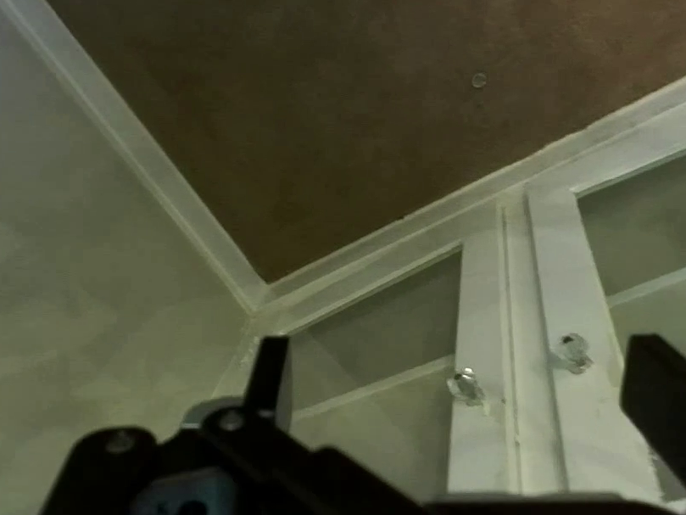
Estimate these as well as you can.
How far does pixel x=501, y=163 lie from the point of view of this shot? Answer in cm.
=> 102.7 cm from the camera.
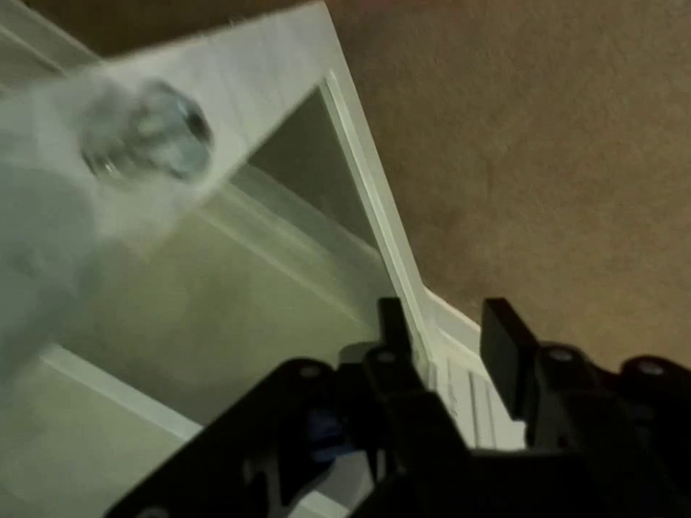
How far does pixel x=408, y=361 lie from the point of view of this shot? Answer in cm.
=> 12.7 cm from the camera.
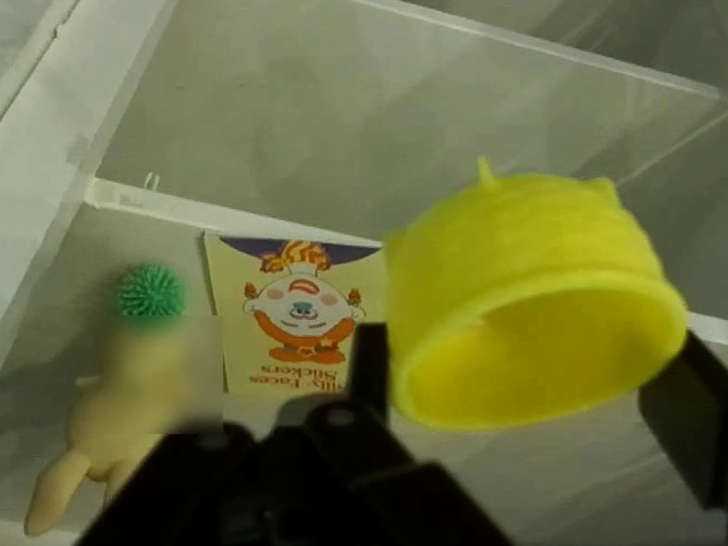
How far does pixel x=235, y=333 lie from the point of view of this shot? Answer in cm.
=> 49.0 cm from the camera.
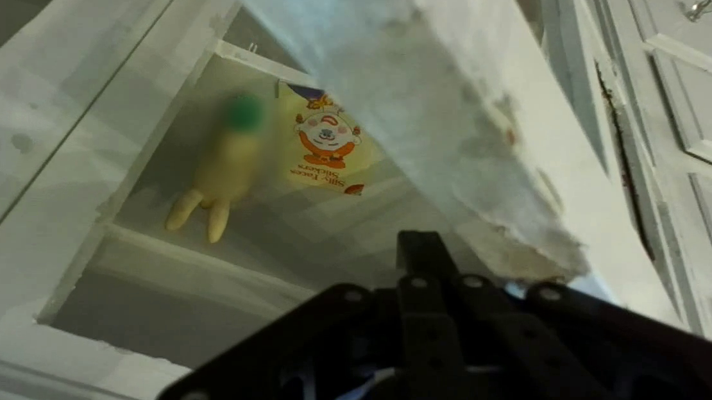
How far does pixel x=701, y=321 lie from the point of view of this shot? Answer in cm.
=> 42.3 cm from the camera.
